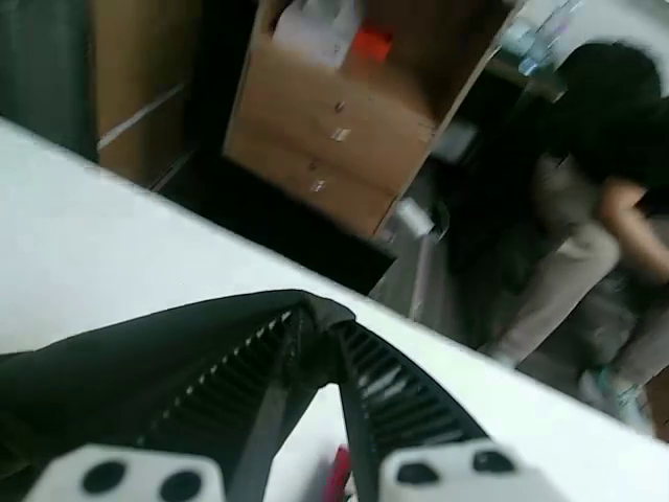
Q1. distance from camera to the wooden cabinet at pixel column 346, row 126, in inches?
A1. around 54.5 inches

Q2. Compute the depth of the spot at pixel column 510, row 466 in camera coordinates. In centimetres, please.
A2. around 7.6 centimetres

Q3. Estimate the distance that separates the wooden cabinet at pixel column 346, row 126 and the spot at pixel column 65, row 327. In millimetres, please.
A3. around 1088 millimetres

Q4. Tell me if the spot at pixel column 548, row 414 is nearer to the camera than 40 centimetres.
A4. no

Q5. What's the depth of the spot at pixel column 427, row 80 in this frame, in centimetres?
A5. around 151.5 centimetres

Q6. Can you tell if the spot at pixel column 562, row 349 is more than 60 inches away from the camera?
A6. yes

